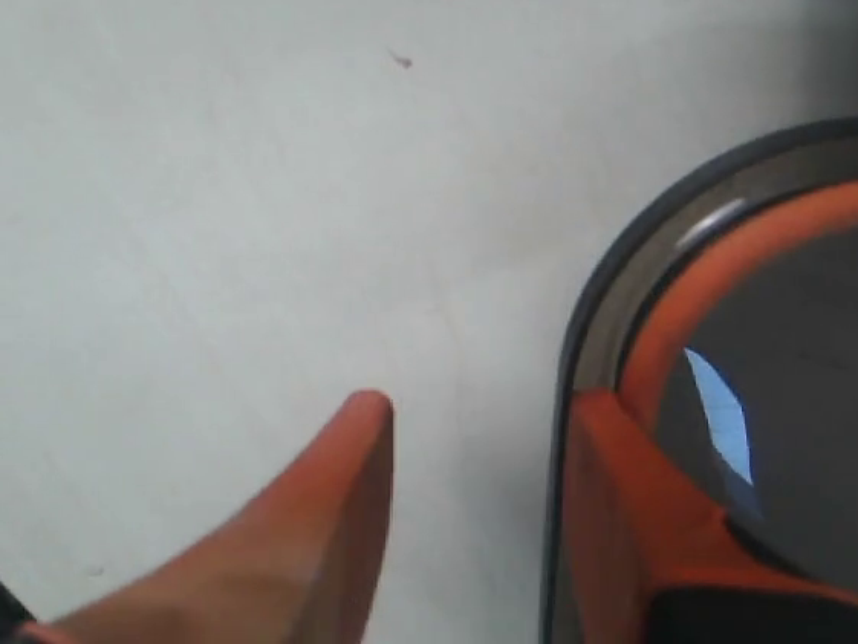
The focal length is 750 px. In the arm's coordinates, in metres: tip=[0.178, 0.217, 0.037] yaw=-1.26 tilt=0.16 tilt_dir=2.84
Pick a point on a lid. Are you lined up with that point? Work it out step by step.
Lid: pixel (857, 370)
Where the gripper would land: (502, 292)
Offset right in the picture ≈ 0.073 m
Offset up in the picture ≈ -0.008 m
Picture right, in the arm's axes = (cos(yaw), sin(yaw)) = (cos(-1.26), sin(-1.26)) = (0.306, -0.952)
Picture up, in the arm's axes = (-sin(yaw), cos(yaw)) = (0.952, 0.306)
Move = offset right * picture right + offset up * picture up = 0.073 * (0.306, -0.952) + (-0.008) * (0.952, 0.306) = (0.015, -0.072) m
Goal = tip + move = (0.178, 0.217) + (0.015, -0.072) = (0.193, 0.145) m
Length of the move = sqrt(0.015^2 + (-0.072)^2) = 0.074 m
Lined up (within 0.02 m)? 0.074 >= 0.02, so no
